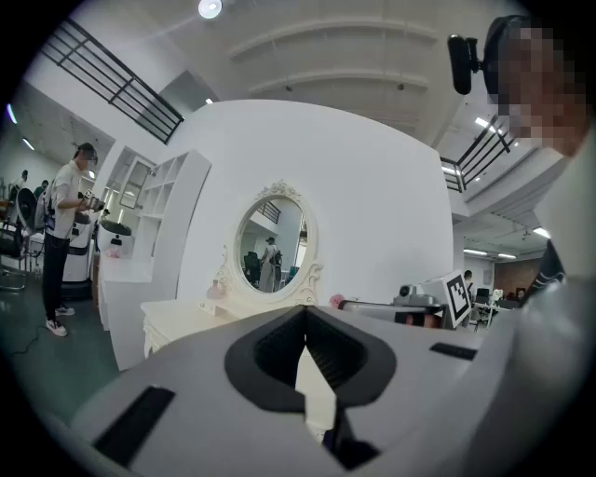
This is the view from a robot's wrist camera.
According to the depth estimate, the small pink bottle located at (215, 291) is 28.3 in from the camera.
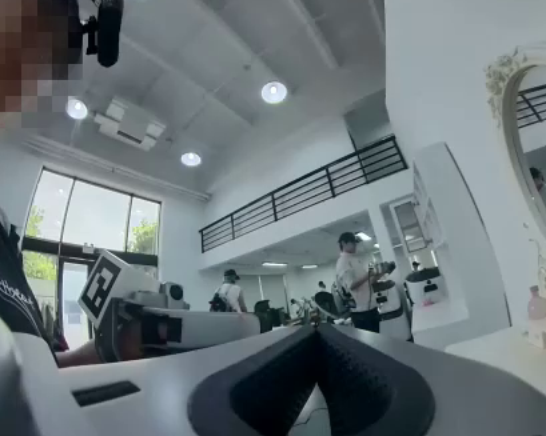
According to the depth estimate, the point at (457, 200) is 36.6 in from the camera.
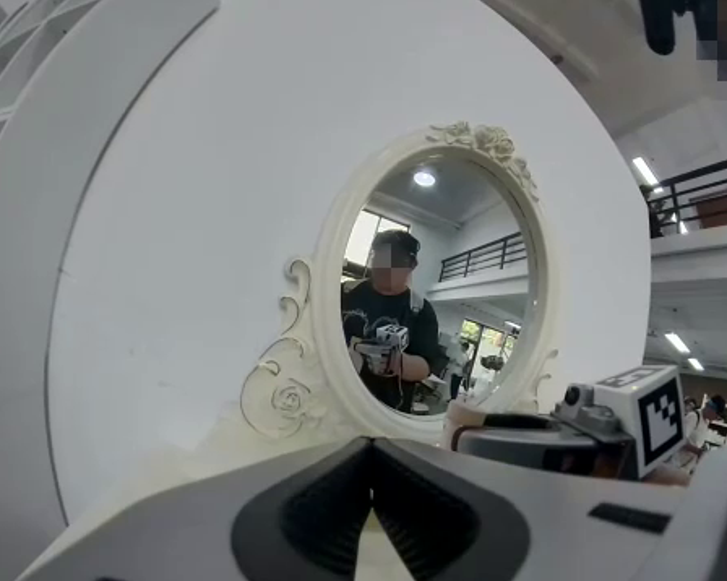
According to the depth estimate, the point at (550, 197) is 20.8 in from the camera.
